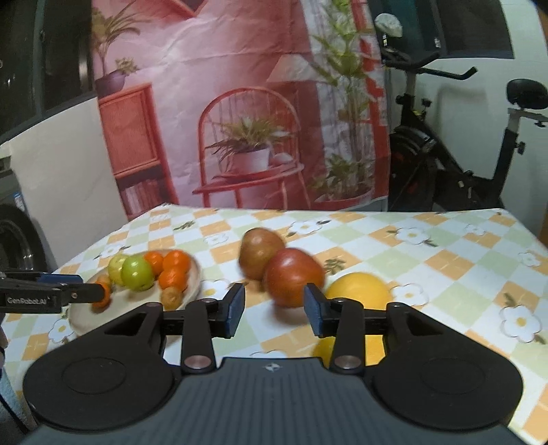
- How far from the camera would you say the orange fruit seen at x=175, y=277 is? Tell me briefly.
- Somewhere near 28.7 centimetres.
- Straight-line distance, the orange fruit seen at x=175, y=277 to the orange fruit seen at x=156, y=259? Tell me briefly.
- Roughly 6.5 centimetres in a straight line.
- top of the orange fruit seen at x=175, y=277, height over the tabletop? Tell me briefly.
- It reaches 3.4 centimetres.
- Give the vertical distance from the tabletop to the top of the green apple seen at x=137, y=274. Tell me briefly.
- It reaches 4.9 centimetres.
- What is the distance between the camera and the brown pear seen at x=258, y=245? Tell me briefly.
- Maybe 29.1 centimetres.
